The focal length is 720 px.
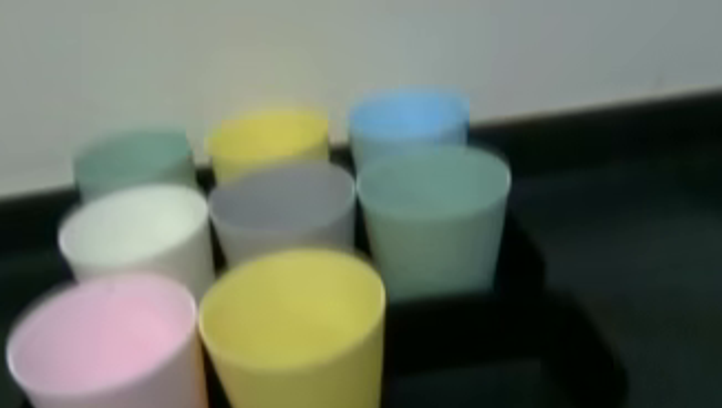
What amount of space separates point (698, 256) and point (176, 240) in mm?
306

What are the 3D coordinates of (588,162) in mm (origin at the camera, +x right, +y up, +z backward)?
(161, 28, -528)

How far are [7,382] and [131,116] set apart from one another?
0.187m

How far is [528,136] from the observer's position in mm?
511

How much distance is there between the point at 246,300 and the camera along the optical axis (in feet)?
0.992

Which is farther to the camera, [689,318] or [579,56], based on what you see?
[579,56]

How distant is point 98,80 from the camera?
458 millimetres

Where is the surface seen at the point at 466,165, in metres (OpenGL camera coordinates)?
(0.054, 0.019, -0.384)

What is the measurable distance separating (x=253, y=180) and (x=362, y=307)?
0.398ft

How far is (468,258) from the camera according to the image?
1.116 ft

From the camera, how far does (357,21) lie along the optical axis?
0.472m

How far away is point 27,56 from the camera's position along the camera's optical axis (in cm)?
44.4

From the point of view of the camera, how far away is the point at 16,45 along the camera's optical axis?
0.441m

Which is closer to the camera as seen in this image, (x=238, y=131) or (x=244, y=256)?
(x=244, y=256)

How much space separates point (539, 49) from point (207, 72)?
0.221m

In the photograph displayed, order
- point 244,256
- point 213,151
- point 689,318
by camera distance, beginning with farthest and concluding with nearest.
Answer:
point 213,151 > point 689,318 > point 244,256

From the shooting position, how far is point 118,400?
24.5 cm

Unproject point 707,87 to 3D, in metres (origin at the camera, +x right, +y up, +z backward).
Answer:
(0.243, 0.080, -0.531)

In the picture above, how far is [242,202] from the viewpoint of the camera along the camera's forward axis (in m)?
0.386

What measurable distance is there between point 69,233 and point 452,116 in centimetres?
23.0

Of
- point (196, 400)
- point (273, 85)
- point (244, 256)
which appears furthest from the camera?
point (273, 85)

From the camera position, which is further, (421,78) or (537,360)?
(421,78)
